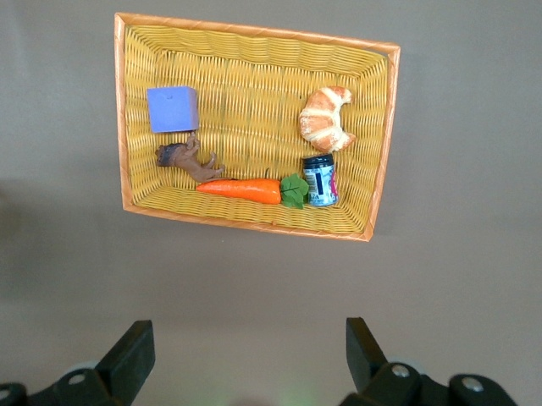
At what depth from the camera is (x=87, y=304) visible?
61.5cm

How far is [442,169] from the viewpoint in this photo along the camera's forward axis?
1.754 ft

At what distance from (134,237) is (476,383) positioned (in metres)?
0.576

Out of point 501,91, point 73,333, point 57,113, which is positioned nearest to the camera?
point 501,91

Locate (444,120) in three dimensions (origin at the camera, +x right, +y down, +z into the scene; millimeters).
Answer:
(272, -134, 517)

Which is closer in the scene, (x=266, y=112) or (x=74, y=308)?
(x=266, y=112)

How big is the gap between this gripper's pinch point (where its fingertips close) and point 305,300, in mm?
452

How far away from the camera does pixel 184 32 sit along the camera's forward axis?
45.1 cm

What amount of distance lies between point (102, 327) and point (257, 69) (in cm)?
55.2

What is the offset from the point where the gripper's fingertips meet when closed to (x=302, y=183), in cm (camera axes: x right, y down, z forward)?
(5.7, -9.1, 34.3)

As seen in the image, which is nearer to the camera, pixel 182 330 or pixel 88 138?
pixel 88 138

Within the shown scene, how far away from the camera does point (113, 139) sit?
0.546 m

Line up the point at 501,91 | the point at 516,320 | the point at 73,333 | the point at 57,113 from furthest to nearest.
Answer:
the point at 73,333 → the point at 516,320 → the point at 57,113 → the point at 501,91

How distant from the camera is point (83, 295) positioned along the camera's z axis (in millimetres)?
611

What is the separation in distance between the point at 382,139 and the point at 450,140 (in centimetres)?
13.7

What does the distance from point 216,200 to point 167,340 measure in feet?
0.983

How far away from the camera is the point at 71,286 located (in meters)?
0.608

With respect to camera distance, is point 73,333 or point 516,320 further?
point 73,333

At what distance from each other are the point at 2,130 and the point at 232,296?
1.592 feet

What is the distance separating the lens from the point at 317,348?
616 mm

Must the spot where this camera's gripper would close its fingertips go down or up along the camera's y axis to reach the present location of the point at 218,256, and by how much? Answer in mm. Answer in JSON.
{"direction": "down", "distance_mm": 33}

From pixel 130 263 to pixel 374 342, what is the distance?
55.6 cm

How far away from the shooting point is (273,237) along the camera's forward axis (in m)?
0.572

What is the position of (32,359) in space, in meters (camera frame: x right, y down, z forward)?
(-0.478, 0.308, 0.646)

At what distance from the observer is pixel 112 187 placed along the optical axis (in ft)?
1.849

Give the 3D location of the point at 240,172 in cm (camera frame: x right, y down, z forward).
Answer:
(-5.4, -5.3, 55.2)

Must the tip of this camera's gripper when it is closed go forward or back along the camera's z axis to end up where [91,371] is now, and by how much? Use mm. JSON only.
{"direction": "back", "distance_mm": 56}
